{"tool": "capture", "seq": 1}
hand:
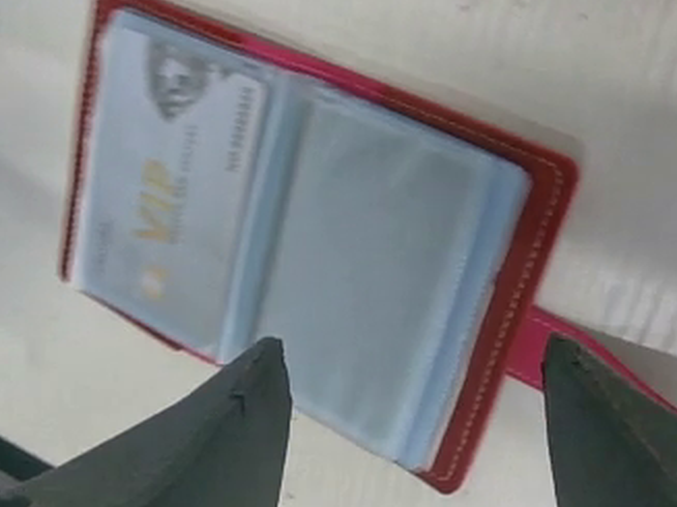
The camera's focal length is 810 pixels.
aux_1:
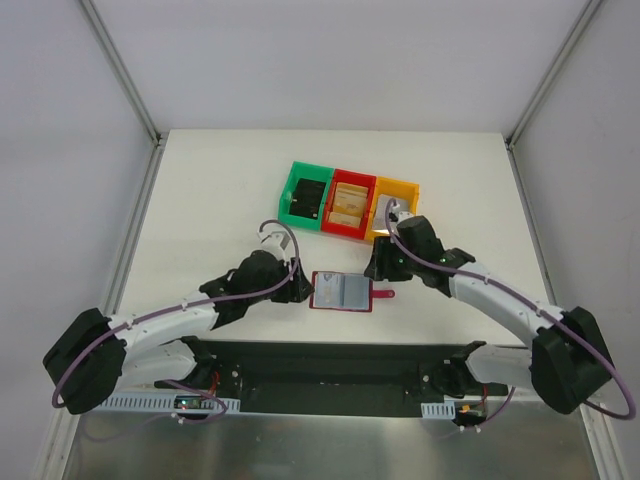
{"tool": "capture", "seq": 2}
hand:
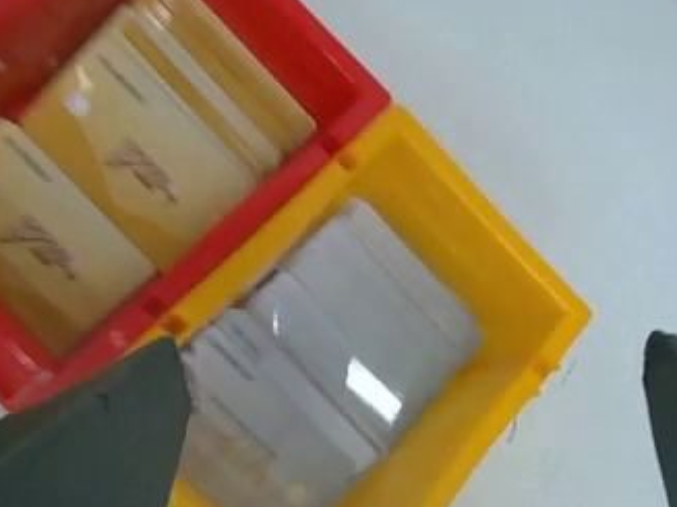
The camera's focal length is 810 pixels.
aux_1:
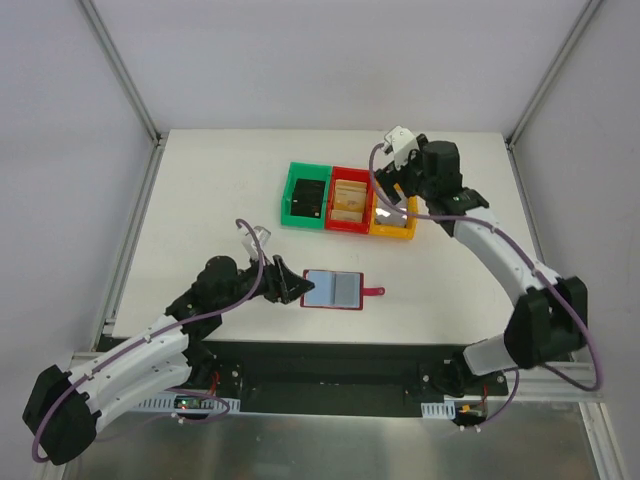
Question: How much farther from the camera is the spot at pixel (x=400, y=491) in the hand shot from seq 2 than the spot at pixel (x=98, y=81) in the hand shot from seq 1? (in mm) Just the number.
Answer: 52

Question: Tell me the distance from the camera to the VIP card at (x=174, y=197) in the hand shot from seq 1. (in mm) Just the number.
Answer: 251

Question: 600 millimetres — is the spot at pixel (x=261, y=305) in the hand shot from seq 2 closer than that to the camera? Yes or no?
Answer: yes

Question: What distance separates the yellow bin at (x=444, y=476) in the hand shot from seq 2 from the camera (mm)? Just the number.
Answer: 295

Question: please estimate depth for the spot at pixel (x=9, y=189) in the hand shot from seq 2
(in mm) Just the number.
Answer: 341

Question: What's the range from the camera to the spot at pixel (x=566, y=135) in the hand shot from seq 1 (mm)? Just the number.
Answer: 195

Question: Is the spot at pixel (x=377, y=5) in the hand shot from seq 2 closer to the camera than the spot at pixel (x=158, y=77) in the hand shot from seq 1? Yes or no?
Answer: no

